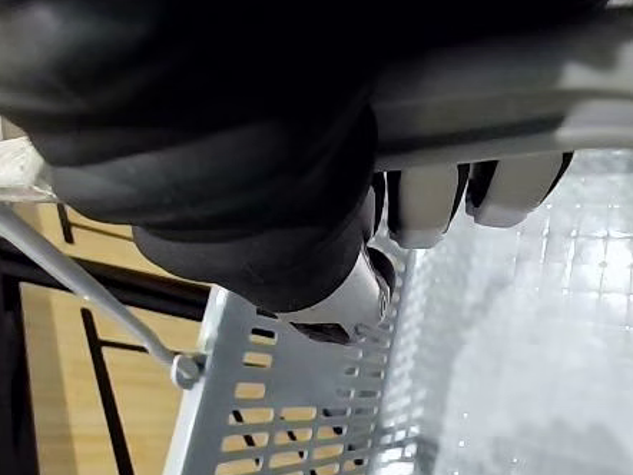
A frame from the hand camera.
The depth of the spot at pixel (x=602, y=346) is 26.4 centimetres.
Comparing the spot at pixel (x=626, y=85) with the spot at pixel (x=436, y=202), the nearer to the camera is the spot at pixel (x=626, y=85).
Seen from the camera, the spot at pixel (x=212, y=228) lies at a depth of 6.5 centimetres.
